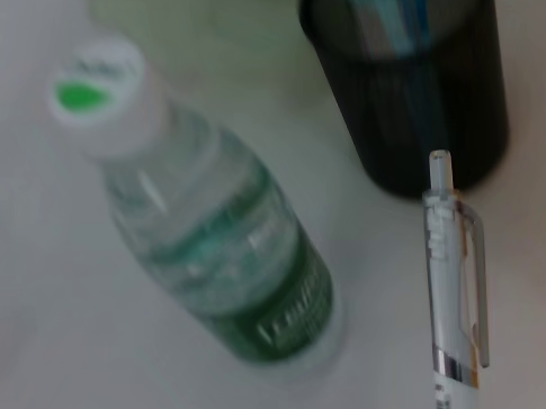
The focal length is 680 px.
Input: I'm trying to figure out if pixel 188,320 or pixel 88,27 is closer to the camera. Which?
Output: Pixel 188,320.
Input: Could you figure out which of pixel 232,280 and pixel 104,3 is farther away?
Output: Pixel 104,3.
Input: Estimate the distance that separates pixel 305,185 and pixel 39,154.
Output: 20 centimetres.
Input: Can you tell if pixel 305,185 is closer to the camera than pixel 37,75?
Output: Yep.
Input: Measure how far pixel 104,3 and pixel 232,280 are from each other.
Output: 37 centimetres.
